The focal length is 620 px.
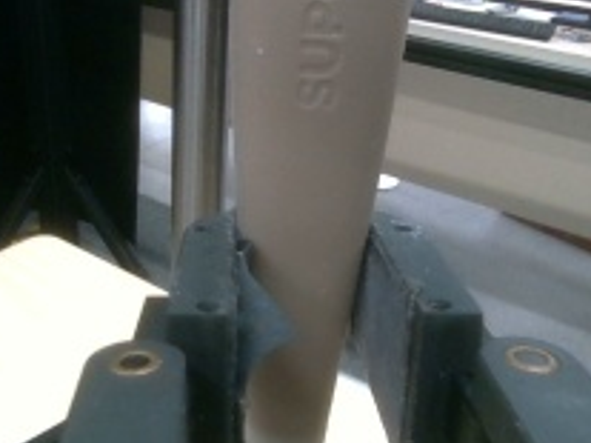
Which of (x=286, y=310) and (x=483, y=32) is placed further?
(x=483, y=32)

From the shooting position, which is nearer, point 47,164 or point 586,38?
point 47,164

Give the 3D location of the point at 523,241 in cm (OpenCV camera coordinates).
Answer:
(84.6, 7.5, 240.4)

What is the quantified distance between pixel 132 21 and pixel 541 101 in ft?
3.37

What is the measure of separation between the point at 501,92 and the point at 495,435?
1.67 metres

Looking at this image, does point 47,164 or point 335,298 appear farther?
point 47,164

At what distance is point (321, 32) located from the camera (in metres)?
0.08

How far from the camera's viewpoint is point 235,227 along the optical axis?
3.92 inches

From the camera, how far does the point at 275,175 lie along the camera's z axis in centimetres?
8.8

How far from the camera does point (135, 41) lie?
1.53 meters

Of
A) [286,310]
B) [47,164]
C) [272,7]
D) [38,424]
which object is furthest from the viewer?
[47,164]

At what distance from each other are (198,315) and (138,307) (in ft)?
1.83

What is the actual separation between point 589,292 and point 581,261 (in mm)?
215

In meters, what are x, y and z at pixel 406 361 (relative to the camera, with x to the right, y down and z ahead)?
(0.013, 0.017, 0.078)

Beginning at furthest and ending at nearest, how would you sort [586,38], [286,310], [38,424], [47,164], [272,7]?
[586,38] → [47,164] → [38,424] → [286,310] → [272,7]

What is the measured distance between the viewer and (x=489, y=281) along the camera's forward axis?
6.998 ft

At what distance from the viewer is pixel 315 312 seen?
3.89 inches

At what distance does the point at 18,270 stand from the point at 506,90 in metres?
1.34

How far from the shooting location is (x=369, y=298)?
0.10m

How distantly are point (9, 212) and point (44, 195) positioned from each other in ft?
0.33

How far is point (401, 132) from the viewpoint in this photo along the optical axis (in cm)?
180.2

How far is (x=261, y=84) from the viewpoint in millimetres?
83

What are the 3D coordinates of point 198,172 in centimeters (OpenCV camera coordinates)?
(-3.1, -1.5, 19.6)
